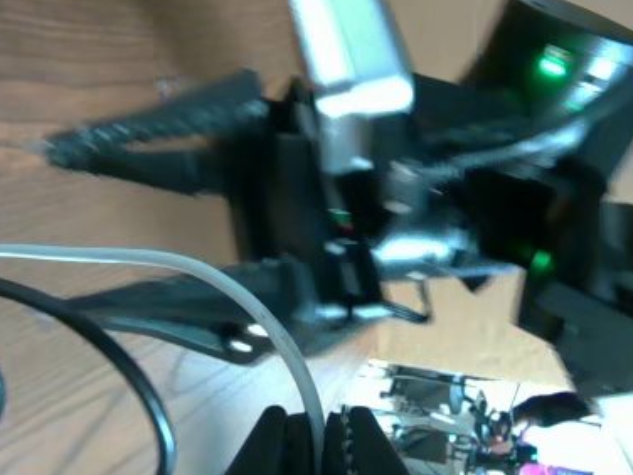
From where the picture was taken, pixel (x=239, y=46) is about 21.7 inches away.
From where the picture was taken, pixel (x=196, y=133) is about 7.9 inches away.
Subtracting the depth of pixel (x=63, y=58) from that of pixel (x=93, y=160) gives -6.2 inches.
